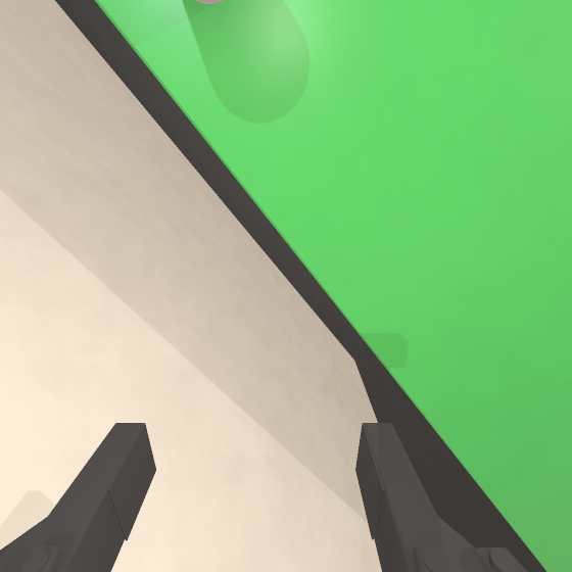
distance from camera to the spot at pixel (504,68)? Use metres. No need to be exact.
=> 0.20 m
I'd like the distance from the camera to the spot at pixel (125,133). Use metres. No need to be exact.
=> 0.71 m
Along the viewing direction, how far away is the spot at pixel (570,167)? Use metres. No need to be exact.
=> 0.23 m
Where along the depth axis is the spot at pixel (187,416), counting from the camera? Use metres. No need to be exact.
=> 0.34 m
How far is the spot at pixel (198,378) from me, looking through this camera? Use metres. No need to be exact.
=> 0.40 m
Please tell me the depth of the spot at pixel (459,11) as seen from the camera. Use metres. No need to be exact.
=> 0.19 m
Tell me the distance from the camera to the spot at pixel (488,13). Use metres. No need to be exact.
=> 0.19 m
Give the 3D distance separating the spot at pixel (459,11) and the spot at pixel (187,416). Use metres. No need to be exact.
=> 0.43 m
